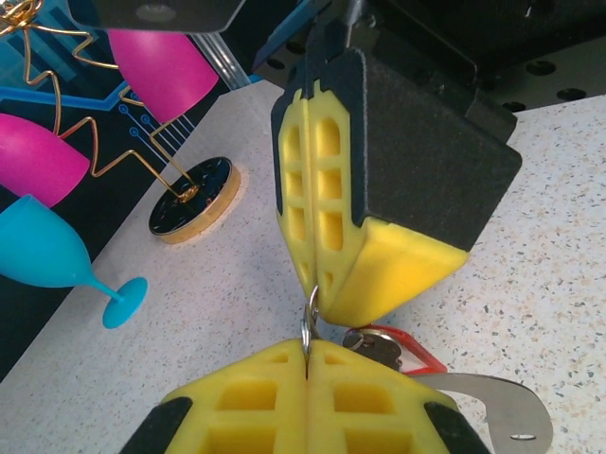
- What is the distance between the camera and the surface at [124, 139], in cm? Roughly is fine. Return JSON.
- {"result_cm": 67}
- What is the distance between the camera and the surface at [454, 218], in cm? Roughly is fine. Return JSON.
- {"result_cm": 9}
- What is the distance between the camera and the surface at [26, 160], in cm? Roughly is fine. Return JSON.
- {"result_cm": 39}
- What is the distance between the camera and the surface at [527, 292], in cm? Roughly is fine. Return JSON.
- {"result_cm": 23}
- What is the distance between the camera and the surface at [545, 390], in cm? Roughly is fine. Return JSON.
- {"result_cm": 20}
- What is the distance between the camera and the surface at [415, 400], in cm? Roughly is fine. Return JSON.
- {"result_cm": 6}
